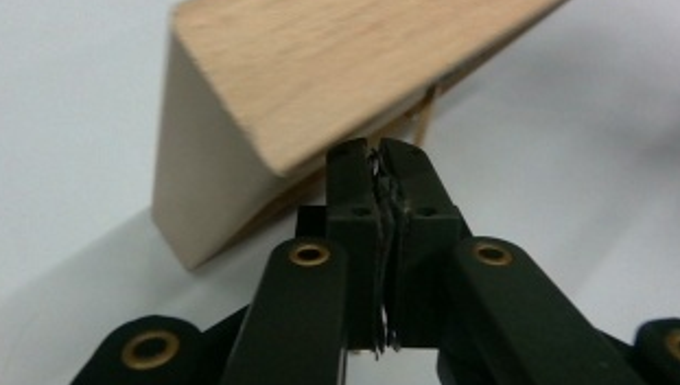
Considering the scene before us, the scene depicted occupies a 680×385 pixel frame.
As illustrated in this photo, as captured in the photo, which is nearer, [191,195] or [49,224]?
[191,195]

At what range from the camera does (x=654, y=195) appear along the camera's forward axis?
213mm

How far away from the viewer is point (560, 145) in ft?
0.730

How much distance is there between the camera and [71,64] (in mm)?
214

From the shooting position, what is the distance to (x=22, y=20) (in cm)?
22.6

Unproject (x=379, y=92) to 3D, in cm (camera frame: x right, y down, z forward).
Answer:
(0.6, -1.7, 7.8)

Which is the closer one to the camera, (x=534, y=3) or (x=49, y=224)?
(x=534, y=3)

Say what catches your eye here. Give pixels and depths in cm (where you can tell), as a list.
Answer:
- light wooden bar [390,22]: 8.2 cm
- thin tan strand [427,117]

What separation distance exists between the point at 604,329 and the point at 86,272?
0.184 m

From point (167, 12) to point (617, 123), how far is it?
236 mm

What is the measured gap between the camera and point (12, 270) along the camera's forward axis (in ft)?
0.525

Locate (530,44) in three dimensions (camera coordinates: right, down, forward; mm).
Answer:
(106, -82, 262)

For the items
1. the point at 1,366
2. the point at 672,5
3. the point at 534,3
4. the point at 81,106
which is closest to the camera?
the point at 534,3

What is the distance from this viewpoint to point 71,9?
234 mm

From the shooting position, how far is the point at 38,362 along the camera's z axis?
0.479 feet

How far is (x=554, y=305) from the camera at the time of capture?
2.31 inches

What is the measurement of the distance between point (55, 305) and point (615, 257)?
207 mm

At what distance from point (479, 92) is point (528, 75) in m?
0.033
